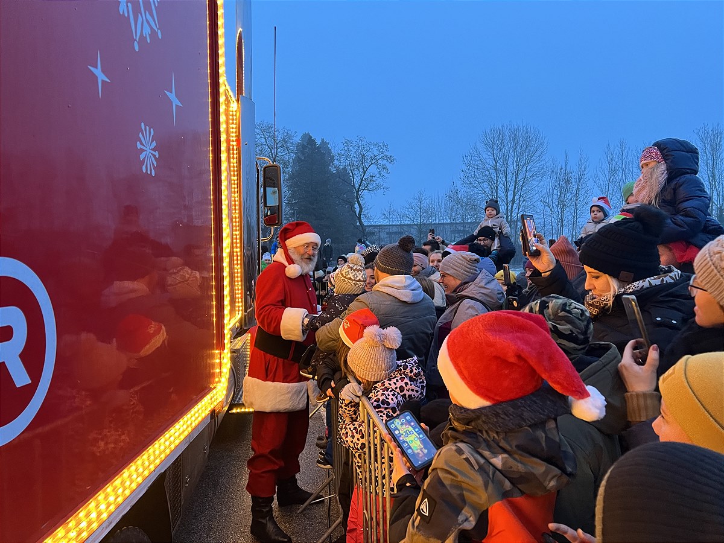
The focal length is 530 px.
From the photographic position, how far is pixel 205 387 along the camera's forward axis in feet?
8.50

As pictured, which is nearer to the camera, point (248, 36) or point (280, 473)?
point (280, 473)

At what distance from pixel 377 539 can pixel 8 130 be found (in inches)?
86.9

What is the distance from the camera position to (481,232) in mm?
7543

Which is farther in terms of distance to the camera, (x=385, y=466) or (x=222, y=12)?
(x=222, y=12)

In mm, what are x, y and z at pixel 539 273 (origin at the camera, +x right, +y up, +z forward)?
(1214, -10, 3609)

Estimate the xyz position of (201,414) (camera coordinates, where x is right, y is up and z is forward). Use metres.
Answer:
(-0.76, -0.68, 2.50)

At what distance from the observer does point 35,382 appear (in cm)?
114

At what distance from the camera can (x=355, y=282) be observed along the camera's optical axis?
176 inches

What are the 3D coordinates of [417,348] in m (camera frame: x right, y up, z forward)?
(0.38, -0.52, 3.56)

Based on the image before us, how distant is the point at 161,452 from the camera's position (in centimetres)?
195

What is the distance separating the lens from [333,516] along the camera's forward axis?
4.09 m

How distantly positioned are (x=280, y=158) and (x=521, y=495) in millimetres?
33077

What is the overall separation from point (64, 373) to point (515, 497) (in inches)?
50.9

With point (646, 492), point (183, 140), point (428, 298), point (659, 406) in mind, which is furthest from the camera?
point (428, 298)

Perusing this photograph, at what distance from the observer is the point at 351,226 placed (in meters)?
36.4

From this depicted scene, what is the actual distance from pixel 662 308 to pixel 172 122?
93.2 inches

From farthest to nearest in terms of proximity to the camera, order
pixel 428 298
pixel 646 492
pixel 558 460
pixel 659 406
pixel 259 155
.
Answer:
pixel 259 155 > pixel 428 298 > pixel 659 406 > pixel 558 460 > pixel 646 492

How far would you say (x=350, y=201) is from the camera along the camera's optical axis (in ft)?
115

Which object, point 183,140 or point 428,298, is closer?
point 183,140

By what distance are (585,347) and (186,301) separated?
5.60 ft

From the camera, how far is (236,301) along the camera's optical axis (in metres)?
4.03

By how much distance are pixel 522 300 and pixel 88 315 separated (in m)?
4.83
